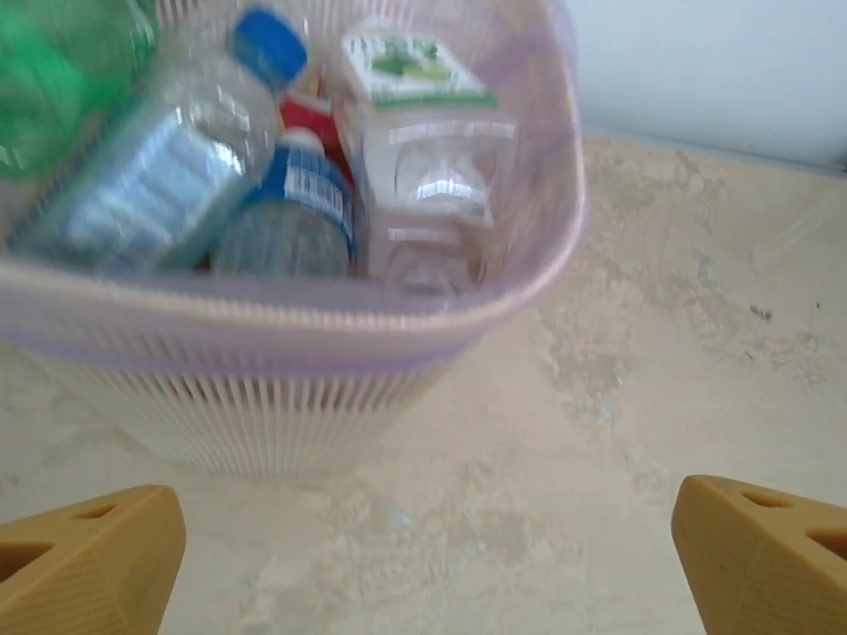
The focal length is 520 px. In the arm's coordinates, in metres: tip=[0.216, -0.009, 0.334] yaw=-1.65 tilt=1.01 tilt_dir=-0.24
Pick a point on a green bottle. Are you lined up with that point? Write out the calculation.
Green bottle: pixel (53, 80)
Going straight down, the gripper lands at: (305, 588)
Offset right in the image ≈ -0.128 m
Offset up in the image ≈ 0.151 m
Image right, in the arm's axes = (cos(yaw), sin(yaw)) = (cos(-1.65), sin(-1.65)) = (-0.079, -0.997)
Image up, in the arm's axes = (-sin(yaw), cos(yaw)) = (0.997, -0.079)
Move = offset right × image right + offset up × image up = -0.128 × (-0.079, -0.997) + 0.151 × (0.997, -0.079) = (0.161, 0.116) m
New position = tip + move = (0.216, -0.009) + (0.161, 0.116) = (0.377, 0.107) m
Length of the move = √(0.161² + 0.116²) = 0.198 m
Lined up (within 0.02 m)? 0.198 ≥ 0.02, so no
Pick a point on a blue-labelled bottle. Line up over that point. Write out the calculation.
Blue-labelled bottle: pixel (298, 199)
Going straight down, the gripper lands at: (305, 588)
Offset right in the image ≈ -0.036 m
Offset up in the image ≈ 0.145 m
Image right, in the arm's axes = (cos(yaw), sin(yaw)) = (cos(-1.65), sin(-1.65)) = (-0.079, -0.997)
Image up, in the arm's axes = (-sin(yaw), cos(yaw)) = (0.997, -0.079)
Move = offset right × image right + offset up × image up = -0.036 × (-0.079, -0.997) + 0.145 × (0.997, -0.079) = (0.147, 0.024) m
New position = tip + move = (0.216, -0.009) + (0.147, 0.024) = (0.363, 0.015) m
Length of the move = √(0.147² + 0.024²) = 0.149 m
Already lined up (within 0.02 m)? 0.149 ≥ 0.02, so no
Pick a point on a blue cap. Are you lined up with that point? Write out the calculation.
Blue cap: pixel (269, 48)
Going straight down, the gripper lands at: (305, 588)
Offset right in the image ≈ -0.058 m
Offset up in the image ≈ 0.195 m
Image right, in the arm's axes = (cos(yaw), sin(yaw)) = (cos(-1.65), sin(-1.65)) = (-0.079, -0.997)
Image up, in the arm's axes = (-sin(yaw), cos(yaw)) = (0.997, -0.079)
Move = offset right × image right + offset up × image up = -0.058 × (-0.079, -0.997) + 0.195 × (0.997, -0.079) = (0.199, 0.042) m
New position = tip + move = (0.216, -0.009) + (0.199, 0.042) = (0.415, 0.033) m
Length of the move = √(0.199² + 0.042²) = 0.203 m
Lined up (within 0.02 m)? 0.203 ≥ 0.02, so no
